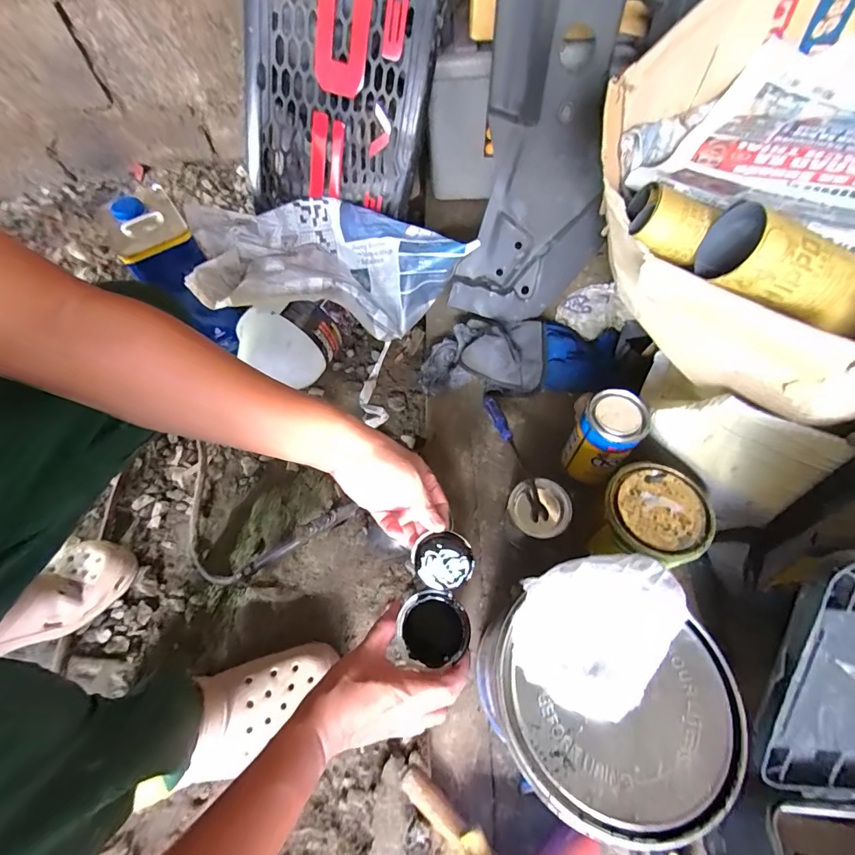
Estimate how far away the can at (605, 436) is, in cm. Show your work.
Edge pixels: (638, 396), (567, 475)
Actual size ≈ 13.5 cm
Apparent size = √((638 − 567)² + (475 − 396)²) = 106 px
Focal length ≈ 410 px
Depth = focal length × actual size ÷ apparent size = 410 × 13.5 ÷ 106 = 52.2 cm
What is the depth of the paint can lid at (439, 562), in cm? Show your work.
Edge pixels: (411, 562), (475, 562)
Actual size ≈ 6.4 cm
Apparent size = 475 − 411 = 64 px
Depth = focal length × actual size ÷ apparent size = 410 × 6.4 ÷ 64 = 41.0 cm
